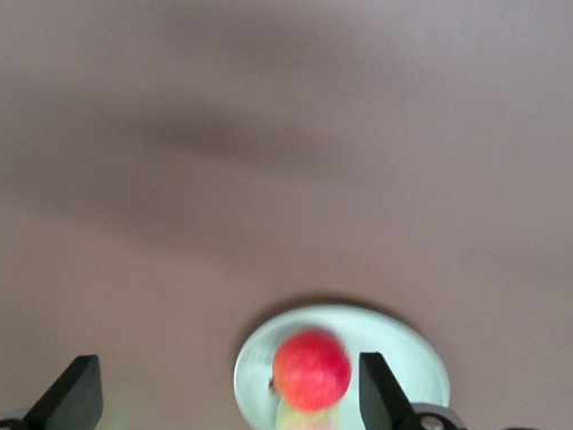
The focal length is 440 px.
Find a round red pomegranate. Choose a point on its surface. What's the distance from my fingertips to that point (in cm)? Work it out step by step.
Where the fingertips would meet: at (230, 361), depth ≈ 16.4 cm
Round red pomegranate: at (313, 369), depth ≈ 42.4 cm
Forward = object depth - fingertip depth = 42.4 - 16.4 = 26.0 cm
Right of the fingertips ≈ 6.4 cm
Down from the fingertips ≈ 10.3 cm
Total distance = sqrt(forward^2 + right^2 + down^2) = sqrt(26.0^2 + 6.4^2 + 10.3^2) = 28.7 cm
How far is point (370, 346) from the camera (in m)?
0.46
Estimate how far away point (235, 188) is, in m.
0.42
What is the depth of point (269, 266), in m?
0.45
